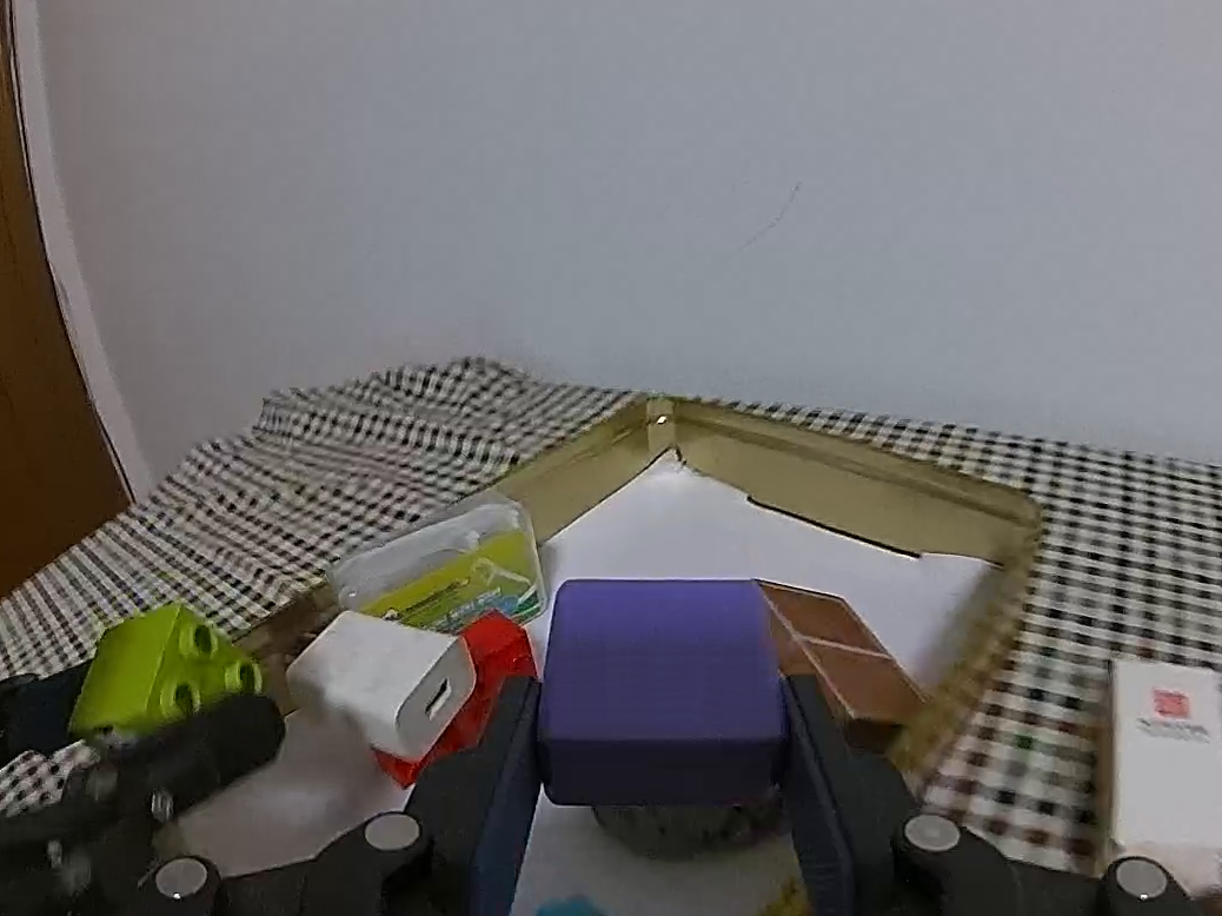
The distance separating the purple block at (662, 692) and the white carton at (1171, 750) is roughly 16 centimetres.
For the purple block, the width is 4 centimetres.
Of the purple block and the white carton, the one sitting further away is the white carton.
